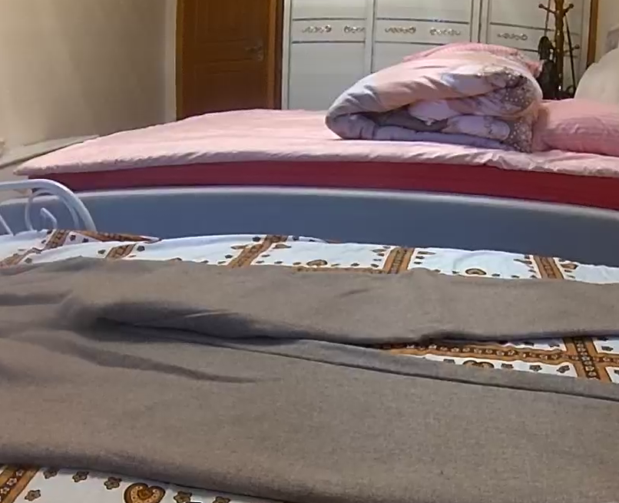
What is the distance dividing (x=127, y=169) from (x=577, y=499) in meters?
1.437

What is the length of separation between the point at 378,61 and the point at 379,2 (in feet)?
1.417

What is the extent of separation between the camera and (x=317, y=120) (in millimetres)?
2098

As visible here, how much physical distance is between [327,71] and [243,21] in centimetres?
88.2

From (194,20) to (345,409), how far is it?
4.598 metres

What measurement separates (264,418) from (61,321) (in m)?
0.265

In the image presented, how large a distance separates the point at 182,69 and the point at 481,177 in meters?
3.802

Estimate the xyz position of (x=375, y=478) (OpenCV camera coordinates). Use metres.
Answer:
(0.037, 0.131, 0.314)

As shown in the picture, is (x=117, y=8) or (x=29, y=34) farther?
(x=117, y=8)

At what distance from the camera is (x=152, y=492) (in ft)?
1.027

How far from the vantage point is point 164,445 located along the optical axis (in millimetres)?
348

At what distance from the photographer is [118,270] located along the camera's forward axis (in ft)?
2.239

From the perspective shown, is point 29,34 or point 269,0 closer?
point 29,34

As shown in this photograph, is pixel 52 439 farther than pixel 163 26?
No

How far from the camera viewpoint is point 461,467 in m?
0.318

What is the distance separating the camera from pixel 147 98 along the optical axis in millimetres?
4351

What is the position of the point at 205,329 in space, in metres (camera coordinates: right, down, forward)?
(-0.092, 0.066, 0.499)

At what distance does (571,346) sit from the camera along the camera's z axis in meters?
0.478

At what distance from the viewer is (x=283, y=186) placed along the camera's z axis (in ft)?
4.575

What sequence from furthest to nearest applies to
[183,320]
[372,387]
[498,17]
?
1. [498,17]
2. [183,320]
3. [372,387]

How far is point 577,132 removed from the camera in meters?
1.374

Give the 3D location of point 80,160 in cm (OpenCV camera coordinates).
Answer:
(-66.1, -28.5, 155.8)

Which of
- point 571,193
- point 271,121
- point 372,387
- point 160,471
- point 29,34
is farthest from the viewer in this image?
point 29,34
